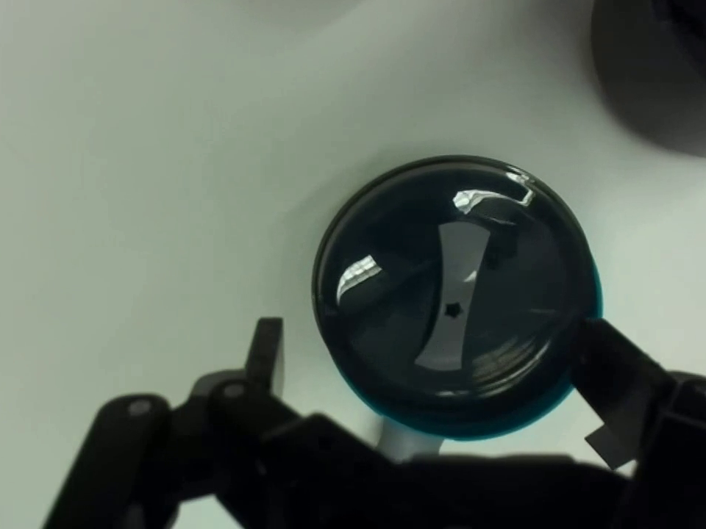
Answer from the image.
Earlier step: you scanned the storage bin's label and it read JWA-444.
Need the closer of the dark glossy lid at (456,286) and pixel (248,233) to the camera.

The dark glossy lid at (456,286), it seems.

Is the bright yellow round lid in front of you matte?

The round lid is dark and glossy, not bright yellow and matte.

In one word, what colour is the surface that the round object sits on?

White

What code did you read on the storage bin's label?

JWA-444

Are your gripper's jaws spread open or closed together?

Spread open

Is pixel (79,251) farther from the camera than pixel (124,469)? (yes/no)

yes

